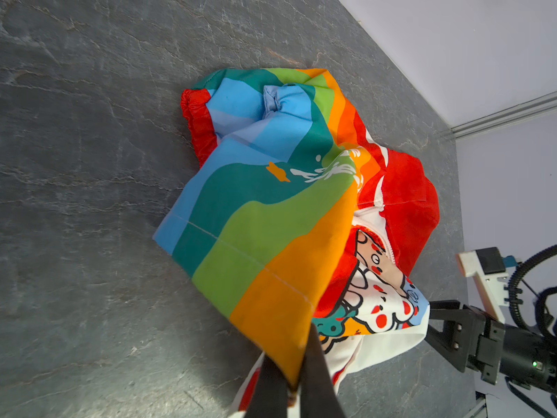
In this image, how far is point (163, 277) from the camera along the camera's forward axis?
0.199 meters

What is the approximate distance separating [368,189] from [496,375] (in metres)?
0.244

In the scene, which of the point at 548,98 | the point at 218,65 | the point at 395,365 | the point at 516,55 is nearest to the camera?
the point at 218,65

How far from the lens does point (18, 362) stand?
14.9 centimetres

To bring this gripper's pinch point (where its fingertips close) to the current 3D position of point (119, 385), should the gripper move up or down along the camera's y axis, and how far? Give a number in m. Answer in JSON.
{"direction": "down", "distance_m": 0.068}

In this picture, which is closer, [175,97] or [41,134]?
[41,134]

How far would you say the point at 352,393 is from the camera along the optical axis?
31.2 cm

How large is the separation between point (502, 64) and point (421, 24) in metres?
0.249

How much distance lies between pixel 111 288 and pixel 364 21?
57.6 cm

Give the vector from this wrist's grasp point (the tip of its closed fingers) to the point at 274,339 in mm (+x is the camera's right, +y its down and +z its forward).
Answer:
(-5, -10, -18)

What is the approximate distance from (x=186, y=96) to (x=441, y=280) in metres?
0.610

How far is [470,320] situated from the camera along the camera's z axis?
27.2 centimetres

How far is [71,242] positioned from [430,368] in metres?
0.584

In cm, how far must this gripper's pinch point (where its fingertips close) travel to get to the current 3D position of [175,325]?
14.3

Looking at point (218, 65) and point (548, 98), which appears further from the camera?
point (548, 98)

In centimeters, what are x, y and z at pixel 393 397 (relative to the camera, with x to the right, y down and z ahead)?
(18.3, 27.8, 36.4)

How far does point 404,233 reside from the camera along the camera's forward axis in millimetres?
397

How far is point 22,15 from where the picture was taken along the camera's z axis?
0.168 m

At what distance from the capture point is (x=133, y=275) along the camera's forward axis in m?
0.187

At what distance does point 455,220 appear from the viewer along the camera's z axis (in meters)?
0.626

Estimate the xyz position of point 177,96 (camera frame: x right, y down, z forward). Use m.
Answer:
(-0.094, -0.098, 0.223)

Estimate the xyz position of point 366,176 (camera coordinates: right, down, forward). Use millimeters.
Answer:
(123, -42, 319)

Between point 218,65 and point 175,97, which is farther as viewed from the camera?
point 218,65

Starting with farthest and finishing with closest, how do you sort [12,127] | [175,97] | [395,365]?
[395,365], [175,97], [12,127]

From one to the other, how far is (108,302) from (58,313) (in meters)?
0.026

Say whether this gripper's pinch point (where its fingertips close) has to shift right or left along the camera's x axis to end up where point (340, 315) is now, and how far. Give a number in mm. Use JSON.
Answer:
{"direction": "right", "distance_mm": 45}

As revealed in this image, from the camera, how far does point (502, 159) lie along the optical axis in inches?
25.74
